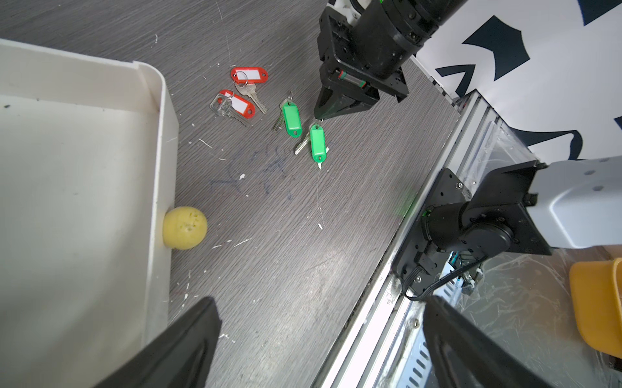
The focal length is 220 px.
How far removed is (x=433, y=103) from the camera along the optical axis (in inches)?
16.77

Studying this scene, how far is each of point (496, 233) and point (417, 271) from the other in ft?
0.397

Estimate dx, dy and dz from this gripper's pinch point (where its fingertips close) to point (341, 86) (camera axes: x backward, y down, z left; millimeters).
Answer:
(-109, -139, -23)

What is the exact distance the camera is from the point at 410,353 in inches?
11.43

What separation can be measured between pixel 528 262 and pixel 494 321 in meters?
0.145

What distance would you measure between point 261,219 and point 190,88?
176 mm

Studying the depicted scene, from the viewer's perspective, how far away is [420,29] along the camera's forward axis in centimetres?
16.9

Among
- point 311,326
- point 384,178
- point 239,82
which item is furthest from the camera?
point 384,178

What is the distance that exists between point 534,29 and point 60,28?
0.656m

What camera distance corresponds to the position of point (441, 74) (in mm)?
495

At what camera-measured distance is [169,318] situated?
0.695ft

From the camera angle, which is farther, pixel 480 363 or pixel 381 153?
pixel 381 153

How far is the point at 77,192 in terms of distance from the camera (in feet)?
0.624

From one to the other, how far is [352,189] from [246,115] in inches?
6.89

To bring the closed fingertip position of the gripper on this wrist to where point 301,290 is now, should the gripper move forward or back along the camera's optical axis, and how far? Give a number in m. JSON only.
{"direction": "forward", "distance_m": 0.169}

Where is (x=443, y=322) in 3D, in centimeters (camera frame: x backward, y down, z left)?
(-7.9, 4.6, -4.6)

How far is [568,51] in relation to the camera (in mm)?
353

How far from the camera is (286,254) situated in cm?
26.7

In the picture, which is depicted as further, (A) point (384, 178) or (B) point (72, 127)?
(A) point (384, 178)

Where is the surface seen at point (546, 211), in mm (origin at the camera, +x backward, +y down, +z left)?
(-187, 20, -198)

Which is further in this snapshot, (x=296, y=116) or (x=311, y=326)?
(x=296, y=116)

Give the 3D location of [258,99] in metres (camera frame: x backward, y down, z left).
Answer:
(-0.298, -0.113, 0.080)

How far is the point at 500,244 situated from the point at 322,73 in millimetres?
239

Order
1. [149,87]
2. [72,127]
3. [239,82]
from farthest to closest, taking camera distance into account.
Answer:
[239,82] → [72,127] → [149,87]

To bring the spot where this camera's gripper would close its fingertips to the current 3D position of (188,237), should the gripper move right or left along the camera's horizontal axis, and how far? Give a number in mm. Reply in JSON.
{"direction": "left", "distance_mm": 88}

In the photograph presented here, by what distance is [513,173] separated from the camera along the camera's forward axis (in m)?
0.232

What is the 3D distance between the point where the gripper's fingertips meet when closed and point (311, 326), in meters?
0.196
